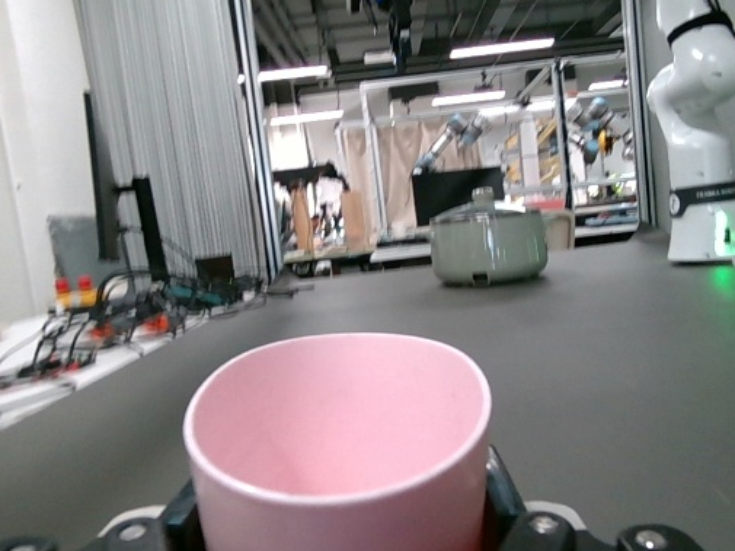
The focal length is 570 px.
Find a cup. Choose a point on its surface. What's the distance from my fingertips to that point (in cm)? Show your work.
Where the fingertips would meet: at (358, 496), depth ≈ 16.4 cm
Cup: at (335, 445), depth ≈ 16.0 cm
Forward = object depth - fingertip depth = 16.0 - 16.4 = -0.4 cm
Right of the fingertips ≈ -0.6 cm
Down from the fingertips ≈ -1.6 cm
Total distance = √(forward² + right² + down²) = √((-0.4)² + (-0.6)² + (-1.6)²) = 1.8 cm
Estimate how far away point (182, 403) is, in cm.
54.5
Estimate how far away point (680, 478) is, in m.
0.292
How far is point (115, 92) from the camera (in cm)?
287.4
